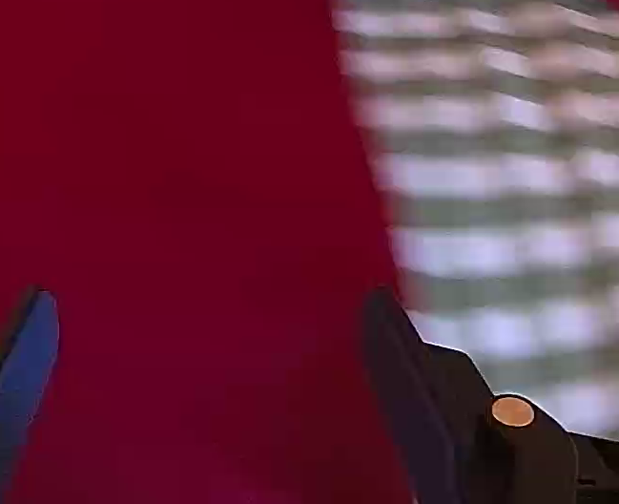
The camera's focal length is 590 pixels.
<question>Tell me the distance from the viewpoint to the spot at pixel (582, 360). (in centimeters) Just the number.</question>
<answer>17.6</answer>
<question>What's the range from the camera to the spot at pixel (299, 446)? (in centimeters) Just the number.</question>
<answer>16.6</answer>
<question>Please identify which of the spot at pixel (243, 401) and the spot at pixel (79, 132) is nearest the camera.</question>
<answer>spot at pixel (243, 401)</answer>
